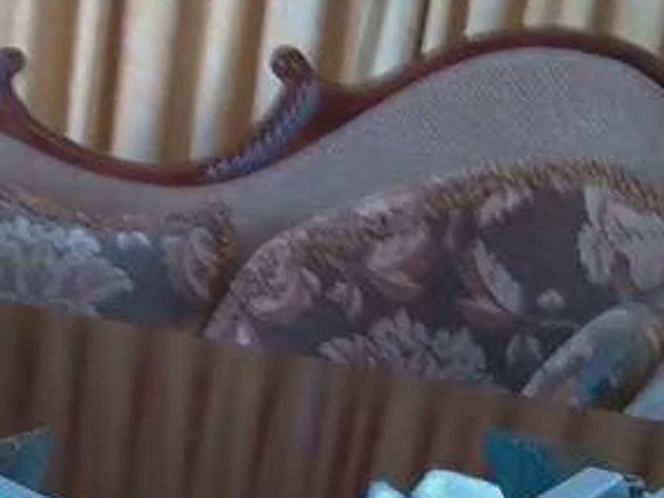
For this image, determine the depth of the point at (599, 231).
That's 148.2 cm.

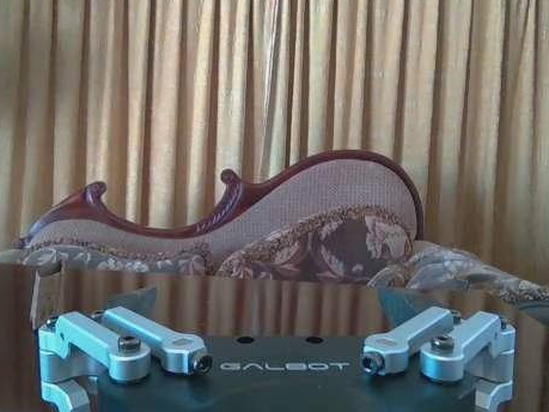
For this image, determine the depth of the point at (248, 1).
That's 237.1 cm.

